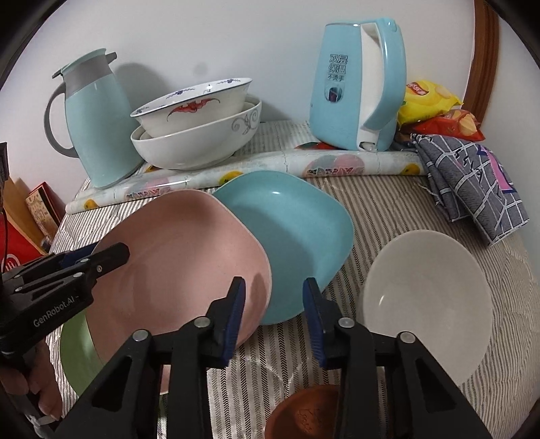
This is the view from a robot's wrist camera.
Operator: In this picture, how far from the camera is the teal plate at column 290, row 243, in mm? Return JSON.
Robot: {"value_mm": 194}
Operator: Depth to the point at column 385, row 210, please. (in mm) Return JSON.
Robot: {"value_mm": 221}
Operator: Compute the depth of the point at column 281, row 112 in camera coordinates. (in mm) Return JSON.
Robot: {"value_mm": 362}
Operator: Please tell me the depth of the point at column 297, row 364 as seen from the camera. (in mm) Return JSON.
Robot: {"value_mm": 134}
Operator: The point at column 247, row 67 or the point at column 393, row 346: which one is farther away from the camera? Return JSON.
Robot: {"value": "point at column 247, row 67"}
